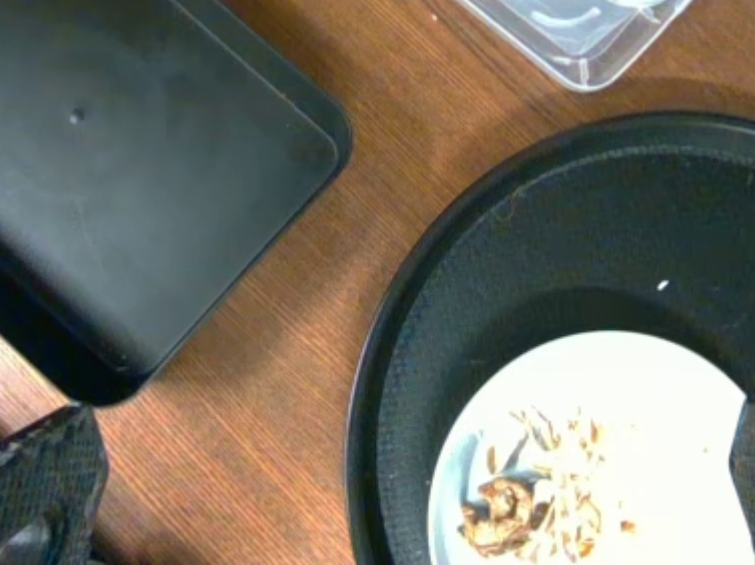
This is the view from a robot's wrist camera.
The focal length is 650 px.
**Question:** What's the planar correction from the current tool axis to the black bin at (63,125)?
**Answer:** Left: 19.5 cm, then down: 4.2 cm.

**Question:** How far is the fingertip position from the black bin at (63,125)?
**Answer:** 32.9 cm.

